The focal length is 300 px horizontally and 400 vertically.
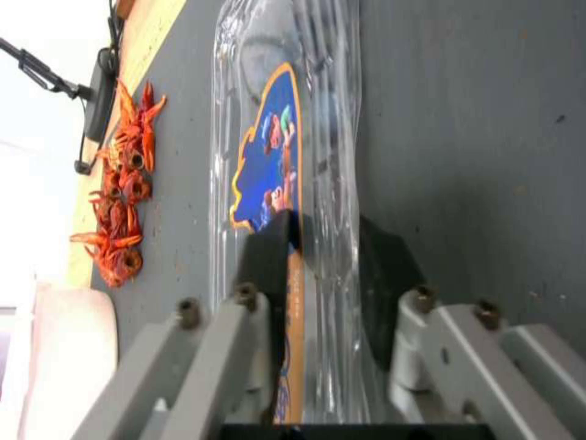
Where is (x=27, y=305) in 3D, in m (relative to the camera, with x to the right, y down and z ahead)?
(-0.286, 0.067, 0.316)

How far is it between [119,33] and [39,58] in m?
0.32

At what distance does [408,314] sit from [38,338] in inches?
14.84

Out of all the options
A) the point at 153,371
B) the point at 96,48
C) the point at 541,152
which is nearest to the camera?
the point at 153,371

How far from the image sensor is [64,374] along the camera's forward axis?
31.1 cm

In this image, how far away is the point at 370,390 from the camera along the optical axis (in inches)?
4.48

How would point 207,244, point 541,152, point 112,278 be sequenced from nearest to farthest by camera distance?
point 541,152
point 207,244
point 112,278

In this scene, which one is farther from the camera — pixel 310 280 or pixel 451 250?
pixel 310 280

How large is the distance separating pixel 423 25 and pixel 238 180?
0.385 feet

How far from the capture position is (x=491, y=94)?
10.7cm

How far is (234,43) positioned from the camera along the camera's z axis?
21.2cm

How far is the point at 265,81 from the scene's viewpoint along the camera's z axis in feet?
0.58

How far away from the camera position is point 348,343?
0.400 feet

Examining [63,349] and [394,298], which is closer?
[394,298]

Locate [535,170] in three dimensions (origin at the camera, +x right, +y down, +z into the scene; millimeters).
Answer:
(79, -13, 95)

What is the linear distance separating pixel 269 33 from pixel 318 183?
86 mm

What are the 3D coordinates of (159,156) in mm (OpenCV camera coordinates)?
(-160, -59, 350)

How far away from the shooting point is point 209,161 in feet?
0.84

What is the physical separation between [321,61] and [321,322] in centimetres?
9.5

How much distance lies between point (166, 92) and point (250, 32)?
0.21 meters

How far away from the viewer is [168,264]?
0.29 metres

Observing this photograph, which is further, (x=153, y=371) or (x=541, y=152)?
(x=541, y=152)

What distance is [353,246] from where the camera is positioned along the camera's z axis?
0.12 meters
